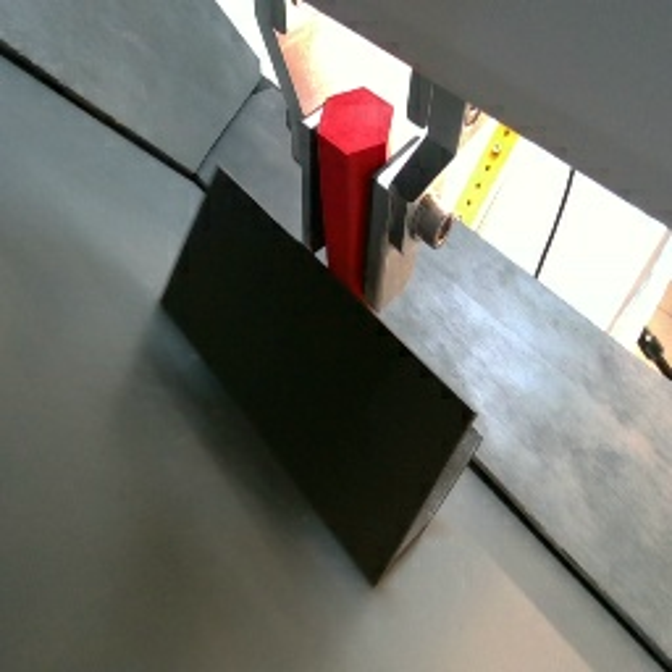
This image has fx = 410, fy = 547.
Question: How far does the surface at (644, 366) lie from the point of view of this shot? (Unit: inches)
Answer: It's roughly 15 inches from the lens.

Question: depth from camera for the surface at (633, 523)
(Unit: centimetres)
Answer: That's 31 centimetres.

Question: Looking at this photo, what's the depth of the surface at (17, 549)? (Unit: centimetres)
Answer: That's 6 centimetres.

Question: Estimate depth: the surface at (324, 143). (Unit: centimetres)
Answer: It's 12 centimetres away.

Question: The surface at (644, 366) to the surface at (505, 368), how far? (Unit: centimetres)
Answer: Best guess: 14 centimetres.

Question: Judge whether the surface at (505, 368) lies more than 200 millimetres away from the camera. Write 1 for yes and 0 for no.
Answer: 1

